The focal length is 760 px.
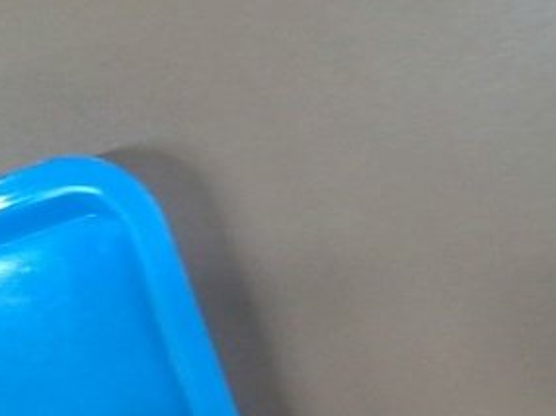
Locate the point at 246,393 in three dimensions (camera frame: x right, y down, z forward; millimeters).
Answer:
(-14, 83, 333)

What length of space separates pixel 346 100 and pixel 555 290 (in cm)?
12.1

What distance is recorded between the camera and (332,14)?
1.044 ft

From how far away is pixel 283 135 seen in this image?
1.062 ft

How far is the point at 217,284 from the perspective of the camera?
33.1cm

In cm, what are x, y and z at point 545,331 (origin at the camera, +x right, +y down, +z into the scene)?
(11.7, 5.3, 31.8)

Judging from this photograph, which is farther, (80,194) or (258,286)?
(258,286)

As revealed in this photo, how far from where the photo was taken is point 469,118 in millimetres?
316

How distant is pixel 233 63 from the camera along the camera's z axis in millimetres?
324

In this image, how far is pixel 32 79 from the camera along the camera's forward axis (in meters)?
0.332

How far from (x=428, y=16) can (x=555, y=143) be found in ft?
0.245

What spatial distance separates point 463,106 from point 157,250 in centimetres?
13.9

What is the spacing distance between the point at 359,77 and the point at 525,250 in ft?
0.334

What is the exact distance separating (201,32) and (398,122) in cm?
9.0

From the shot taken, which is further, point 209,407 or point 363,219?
point 363,219

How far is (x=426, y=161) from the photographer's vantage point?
31.9 centimetres

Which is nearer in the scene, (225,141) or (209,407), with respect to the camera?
(209,407)

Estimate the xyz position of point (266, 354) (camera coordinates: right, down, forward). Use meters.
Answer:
(-0.005, 0.065, 0.331)

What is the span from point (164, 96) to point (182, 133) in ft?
0.055

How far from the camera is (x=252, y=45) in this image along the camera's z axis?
1.058 ft

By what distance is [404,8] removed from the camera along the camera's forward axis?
31.5cm
